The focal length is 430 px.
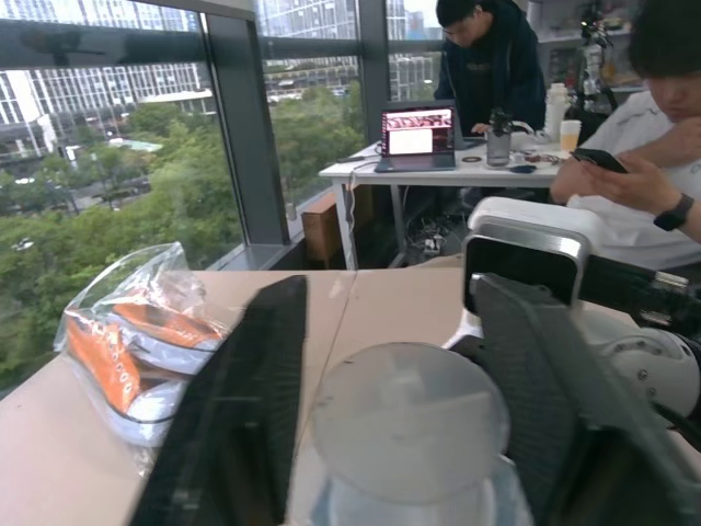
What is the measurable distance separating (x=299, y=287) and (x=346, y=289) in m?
0.548

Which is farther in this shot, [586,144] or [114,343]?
[586,144]

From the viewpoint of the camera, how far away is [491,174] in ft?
4.863

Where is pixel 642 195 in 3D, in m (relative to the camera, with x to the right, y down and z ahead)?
(0.545, -0.132, 0.804)

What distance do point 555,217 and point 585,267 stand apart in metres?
0.021

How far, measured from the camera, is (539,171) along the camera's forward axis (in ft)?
4.749

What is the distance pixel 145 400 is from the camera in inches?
15.49

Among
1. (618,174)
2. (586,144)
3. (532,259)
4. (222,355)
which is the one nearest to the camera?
(222,355)

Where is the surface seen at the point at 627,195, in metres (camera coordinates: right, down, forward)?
(0.522, -0.134, 0.813)

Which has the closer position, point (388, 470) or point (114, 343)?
point (388, 470)

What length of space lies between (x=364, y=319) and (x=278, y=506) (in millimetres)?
494

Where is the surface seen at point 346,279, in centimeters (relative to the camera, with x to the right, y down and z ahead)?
(-0.9, 2.2, 67.4)

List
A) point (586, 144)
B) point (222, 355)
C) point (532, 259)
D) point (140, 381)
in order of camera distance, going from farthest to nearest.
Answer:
1. point (586, 144)
2. point (140, 381)
3. point (532, 259)
4. point (222, 355)

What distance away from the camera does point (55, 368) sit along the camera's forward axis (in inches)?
19.20

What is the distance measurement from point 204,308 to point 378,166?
1318mm

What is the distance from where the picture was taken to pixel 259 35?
1.498 m

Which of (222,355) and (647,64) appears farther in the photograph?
(647,64)

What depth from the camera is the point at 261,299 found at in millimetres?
85

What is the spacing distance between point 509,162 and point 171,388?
58.58 inches

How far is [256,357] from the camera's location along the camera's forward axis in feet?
0.232

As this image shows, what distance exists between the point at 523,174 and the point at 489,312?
1.488 m

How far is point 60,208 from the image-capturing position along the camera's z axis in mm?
1028

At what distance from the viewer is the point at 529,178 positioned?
56.23 inches
